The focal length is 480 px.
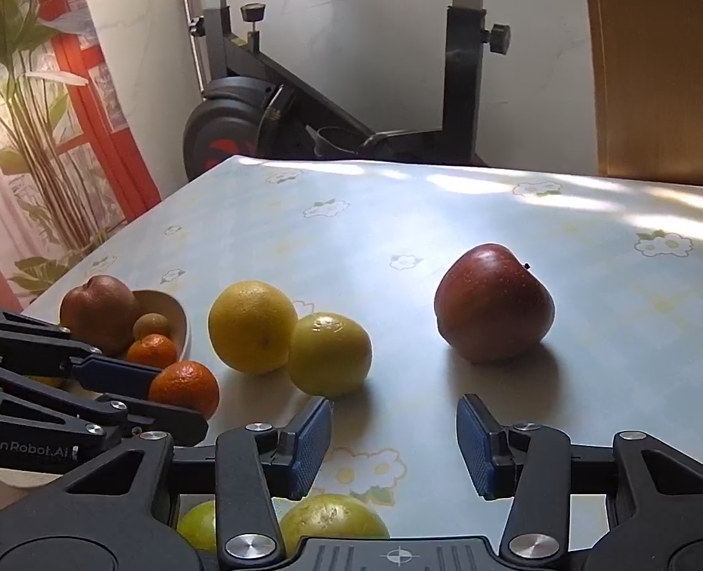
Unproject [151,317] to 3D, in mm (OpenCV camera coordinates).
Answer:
(-149, 23, 337)

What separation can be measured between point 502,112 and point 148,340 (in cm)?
98.9

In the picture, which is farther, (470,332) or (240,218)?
(240,218)

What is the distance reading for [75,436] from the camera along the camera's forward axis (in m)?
0.143

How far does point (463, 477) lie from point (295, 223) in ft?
1.030

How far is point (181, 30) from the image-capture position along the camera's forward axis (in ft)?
4.106

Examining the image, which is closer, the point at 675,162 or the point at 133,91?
the point at 675,162

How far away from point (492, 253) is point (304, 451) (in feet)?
0.536

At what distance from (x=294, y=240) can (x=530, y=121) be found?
0.826 meters

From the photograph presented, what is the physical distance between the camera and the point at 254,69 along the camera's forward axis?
97.8 cm

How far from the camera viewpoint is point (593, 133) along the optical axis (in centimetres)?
95.3

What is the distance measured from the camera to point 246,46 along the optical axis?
3.125 feet

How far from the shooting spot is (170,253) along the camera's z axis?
487 mm

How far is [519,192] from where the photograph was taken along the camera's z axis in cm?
40.3

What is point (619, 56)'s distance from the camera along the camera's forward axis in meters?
0.354

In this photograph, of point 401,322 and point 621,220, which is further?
point 621,220

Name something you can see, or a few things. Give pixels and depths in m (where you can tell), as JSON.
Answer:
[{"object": "plant", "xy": [10, 55]}, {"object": "exercise bike", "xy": [464, 78], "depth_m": 0.758}]

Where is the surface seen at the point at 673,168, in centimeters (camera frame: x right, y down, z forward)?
(31.3, -11.8, 38.6)
